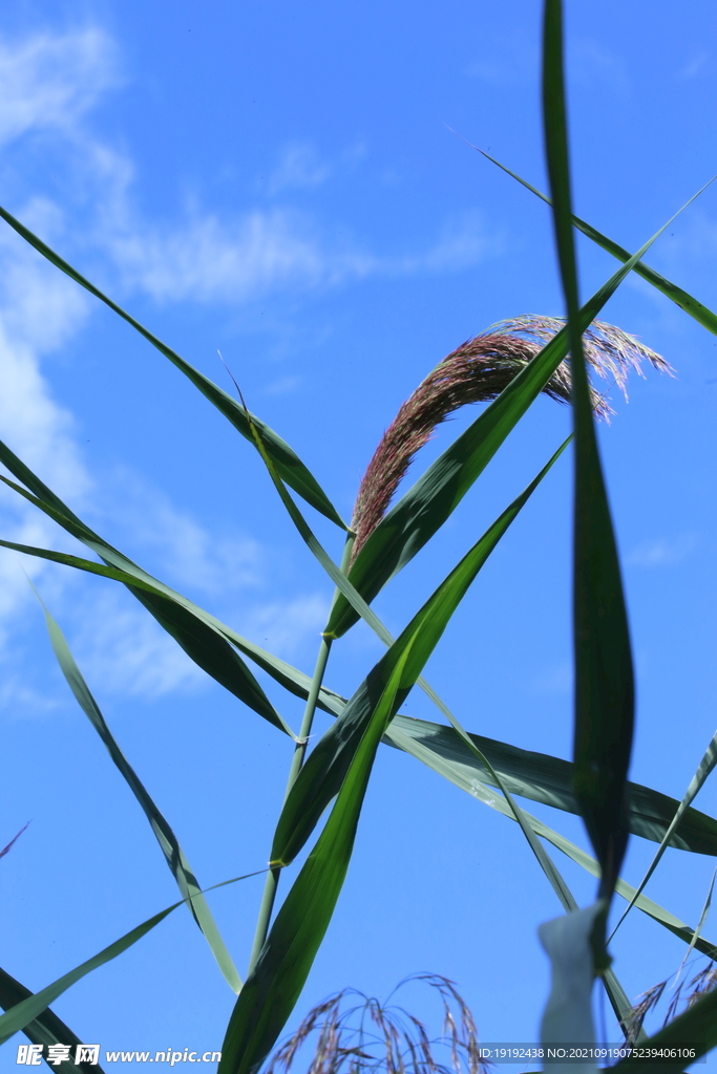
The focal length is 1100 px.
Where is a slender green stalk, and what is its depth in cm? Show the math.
Pixel: (297, 768)
Opposite edges: (249, 971), (352, 533)
Apparent span = sqrt((352 - 249)^2 + (971 - 533)^2) = 450 px
Physical span ≈ 28.8 cm
Depth = focal length * physical span / apparent span = 1100 * 28.8 / 450 = 70.4 cm
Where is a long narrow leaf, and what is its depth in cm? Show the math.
Pixel: (464, 462)
Opposite edges: (325, 629), (700, 191)
Apparent span = sqrt((700 - 325)^2 + (629 - 191)^2) = 577 px
Physical span ≈ 35.0 cm
Depth = focal length * physical span / apparent span = 1100 * 35.0 / 577 = 66.7 cm
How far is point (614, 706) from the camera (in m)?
0.277
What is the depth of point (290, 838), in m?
0.634
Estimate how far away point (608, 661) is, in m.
0.278
